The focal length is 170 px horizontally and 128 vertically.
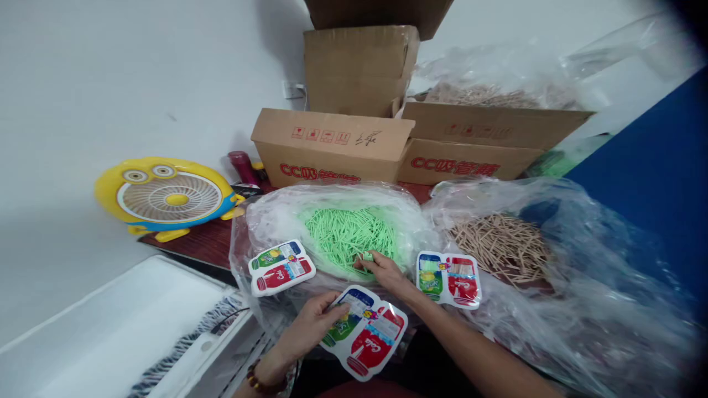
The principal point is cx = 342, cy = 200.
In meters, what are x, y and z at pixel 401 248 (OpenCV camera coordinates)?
(0.147, 0.160, 0.434)

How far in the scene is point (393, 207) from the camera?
0.44 meters

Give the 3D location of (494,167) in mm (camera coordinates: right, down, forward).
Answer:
(573, -163, 654)

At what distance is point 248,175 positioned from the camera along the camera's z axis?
0.70 meters

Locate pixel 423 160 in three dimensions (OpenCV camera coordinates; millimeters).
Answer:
(322, -210, 692)

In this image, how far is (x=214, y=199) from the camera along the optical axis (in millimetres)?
512

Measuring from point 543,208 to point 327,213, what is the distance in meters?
0.63

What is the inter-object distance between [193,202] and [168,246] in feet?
0.61

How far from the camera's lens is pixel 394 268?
35.5 cm

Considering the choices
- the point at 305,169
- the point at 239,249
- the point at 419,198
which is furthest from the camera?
the point at 419,198

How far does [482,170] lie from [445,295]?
61.0 cm

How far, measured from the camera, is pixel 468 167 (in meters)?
0.67

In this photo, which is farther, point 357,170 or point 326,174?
point 326,174

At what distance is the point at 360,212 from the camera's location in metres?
0.53

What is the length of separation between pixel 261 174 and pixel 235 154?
0.529 ft

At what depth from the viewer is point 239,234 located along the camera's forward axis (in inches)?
18.73

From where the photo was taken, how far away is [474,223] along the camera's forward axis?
1.661ft

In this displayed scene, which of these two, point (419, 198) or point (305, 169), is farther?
point (419, 198)

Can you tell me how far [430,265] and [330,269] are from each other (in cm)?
23.0

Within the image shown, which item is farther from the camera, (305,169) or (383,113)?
(383,113)

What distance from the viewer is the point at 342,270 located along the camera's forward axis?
0.41 m

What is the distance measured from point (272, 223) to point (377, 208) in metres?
0.30

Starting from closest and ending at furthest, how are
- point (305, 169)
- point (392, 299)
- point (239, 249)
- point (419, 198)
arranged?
point (392, 299), point (239, 249), point (305, 169), point (419, 198)
